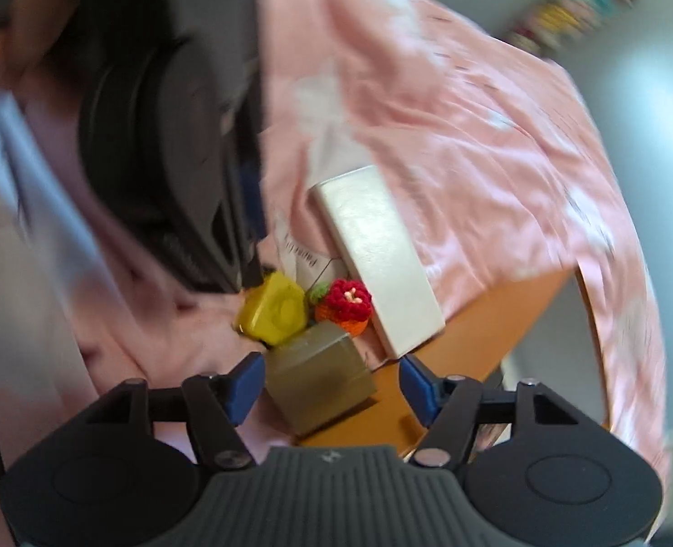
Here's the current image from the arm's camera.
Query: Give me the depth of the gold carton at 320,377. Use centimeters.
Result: About 18.8 cm
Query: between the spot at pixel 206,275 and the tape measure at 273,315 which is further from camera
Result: The tape measure at 273,315
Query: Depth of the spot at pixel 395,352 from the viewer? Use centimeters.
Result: About 26.5 cm
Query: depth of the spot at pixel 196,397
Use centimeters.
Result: About 8.1 cm
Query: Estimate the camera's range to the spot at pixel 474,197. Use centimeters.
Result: About 35.4 cm
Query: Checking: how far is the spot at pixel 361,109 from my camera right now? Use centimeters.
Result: About 32.3 cm
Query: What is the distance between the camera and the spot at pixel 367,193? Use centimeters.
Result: About 27.2 cm
